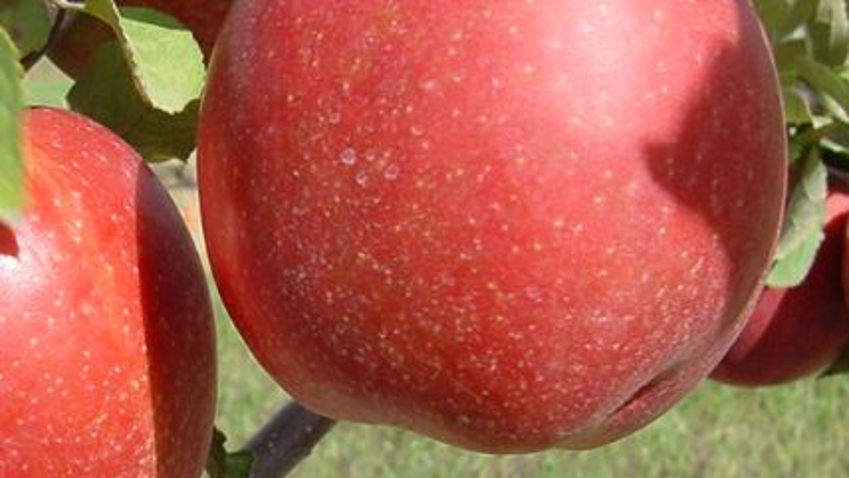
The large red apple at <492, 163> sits 33 centimetres from the camera.
